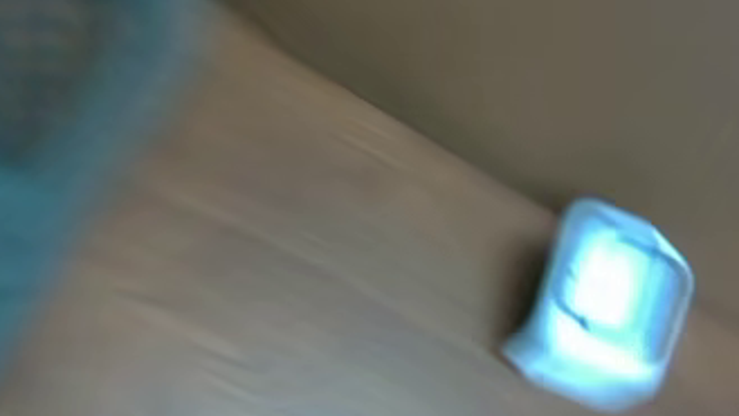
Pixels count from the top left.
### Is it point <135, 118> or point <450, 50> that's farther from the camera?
Point <450, 50>

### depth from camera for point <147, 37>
About 273 mm

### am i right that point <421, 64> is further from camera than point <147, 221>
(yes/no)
Yes

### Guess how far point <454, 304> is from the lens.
About 611 mm

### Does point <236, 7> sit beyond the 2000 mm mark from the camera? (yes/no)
No

